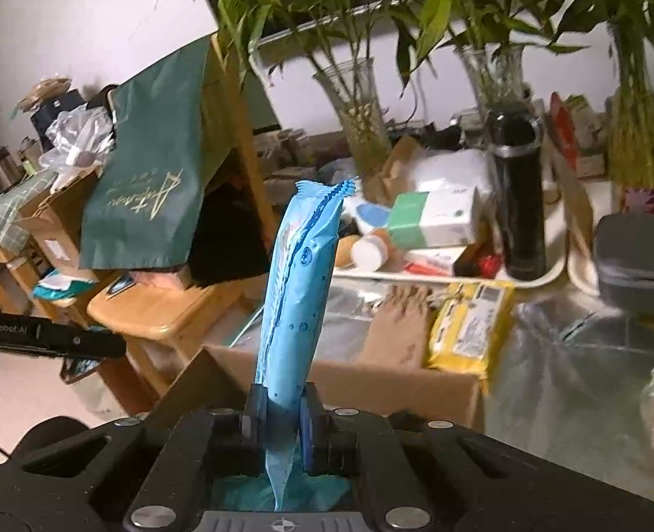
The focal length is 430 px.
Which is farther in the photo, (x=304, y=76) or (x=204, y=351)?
(x=304, y=76)

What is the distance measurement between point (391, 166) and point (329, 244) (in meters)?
0.687

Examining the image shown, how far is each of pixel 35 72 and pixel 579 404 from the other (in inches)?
106.86

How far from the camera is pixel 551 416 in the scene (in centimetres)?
39.4

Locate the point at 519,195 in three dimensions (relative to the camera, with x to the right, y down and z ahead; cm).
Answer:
(24.1, -8.9, 50.0)

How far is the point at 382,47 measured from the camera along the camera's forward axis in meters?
1.149

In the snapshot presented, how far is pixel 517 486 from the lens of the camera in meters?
0.061

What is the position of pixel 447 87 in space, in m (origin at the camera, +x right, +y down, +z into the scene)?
(0.350, -0.507, 1.128)

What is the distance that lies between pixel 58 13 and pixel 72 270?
1.400 m

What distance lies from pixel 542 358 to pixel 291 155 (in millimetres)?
1070

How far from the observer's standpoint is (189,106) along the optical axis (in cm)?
89.0

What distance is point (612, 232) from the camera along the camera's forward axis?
0.470m

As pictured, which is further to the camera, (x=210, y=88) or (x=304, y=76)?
(x=304, y=76)

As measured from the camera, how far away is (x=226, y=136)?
928 millimetres

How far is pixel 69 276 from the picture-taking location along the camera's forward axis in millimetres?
1224

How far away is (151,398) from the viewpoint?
1178mm

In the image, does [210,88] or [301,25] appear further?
[210,88]

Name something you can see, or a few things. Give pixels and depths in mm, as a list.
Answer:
- blue soft pack (297,287): 100 mm
- open cardboard box (364,385): 324 mm
